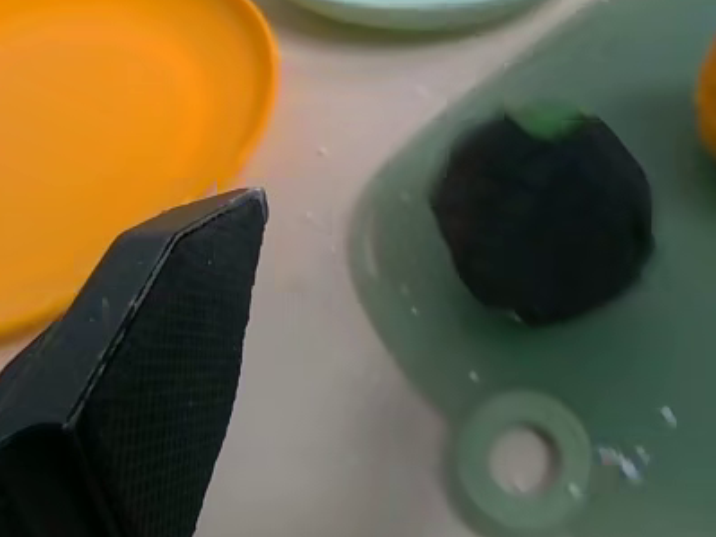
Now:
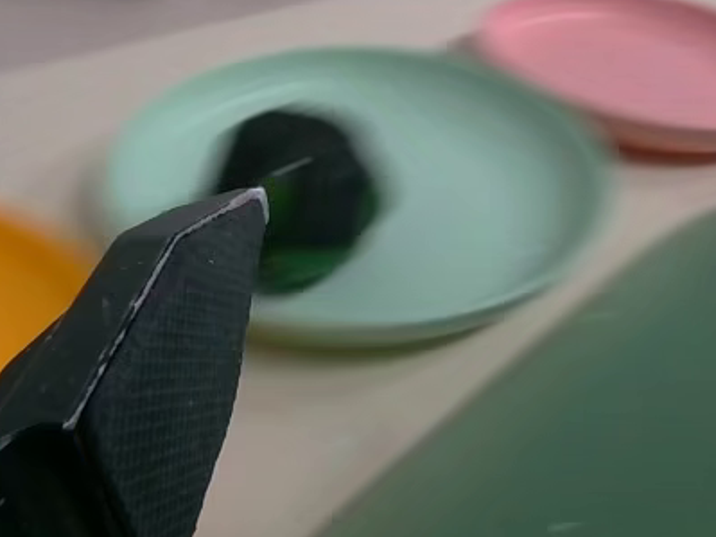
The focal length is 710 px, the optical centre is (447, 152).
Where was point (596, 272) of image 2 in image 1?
out of view
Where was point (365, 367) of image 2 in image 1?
[437, 43]
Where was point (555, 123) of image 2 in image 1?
out of view
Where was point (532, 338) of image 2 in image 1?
[557, 18]
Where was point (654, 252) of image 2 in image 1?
out of view
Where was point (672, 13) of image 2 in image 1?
out of view
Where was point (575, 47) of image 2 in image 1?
out of view
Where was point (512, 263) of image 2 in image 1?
out of view
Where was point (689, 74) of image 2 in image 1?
out of view
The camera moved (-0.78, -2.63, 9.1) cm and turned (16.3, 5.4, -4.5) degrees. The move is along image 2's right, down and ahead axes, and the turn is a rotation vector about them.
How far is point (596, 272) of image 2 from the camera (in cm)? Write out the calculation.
In image 1: out of view, so can't triangulate
Depth ≈ 26.1 cm
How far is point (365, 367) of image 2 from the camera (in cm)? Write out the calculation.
In image 1: (437, 43)
Lens distortion: small
Without the rotation = (437, 43) rotated by (-16.3, -5.4, 4.5) degrees = (370, 243)
Disparity in y = 243 - 367 = -124 px
Pixels from centre = 243 - 152 = 91 px
Depth = (focal length · move down - pixels from centre · move ahead) / disparity = (710 · (-2.63) - 91 · 9.1) / (-124) = (-1867.3 - 828.1) / (-124) = -2695.4 / (-124) = 21.7 cm
